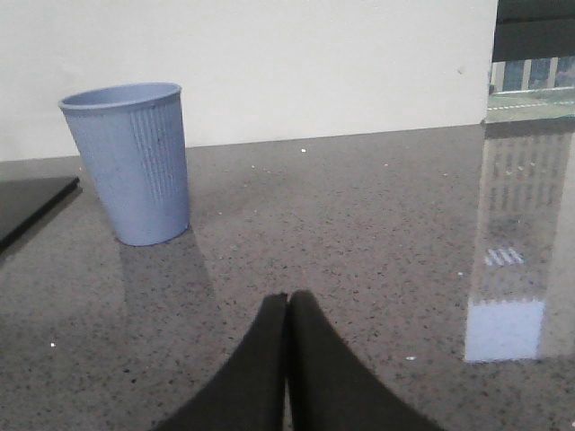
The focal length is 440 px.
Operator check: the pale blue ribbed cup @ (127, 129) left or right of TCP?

left

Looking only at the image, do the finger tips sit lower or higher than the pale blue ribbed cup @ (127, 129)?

lower

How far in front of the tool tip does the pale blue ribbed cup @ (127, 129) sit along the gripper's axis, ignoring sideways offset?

about 18.9cm

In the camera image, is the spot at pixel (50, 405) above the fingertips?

no

